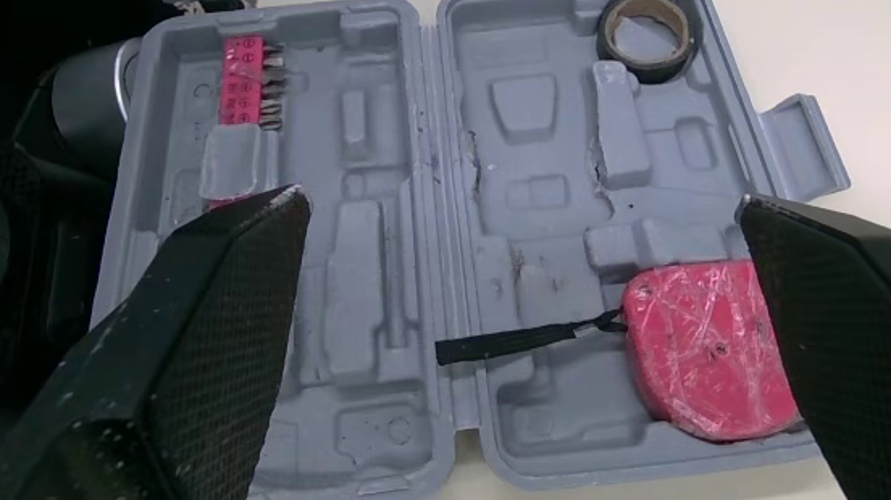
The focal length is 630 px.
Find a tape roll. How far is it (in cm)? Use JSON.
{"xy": [638, 4], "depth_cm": 27.7}
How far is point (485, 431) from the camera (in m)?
0.194
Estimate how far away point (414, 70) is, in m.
0.257
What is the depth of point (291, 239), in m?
0.091
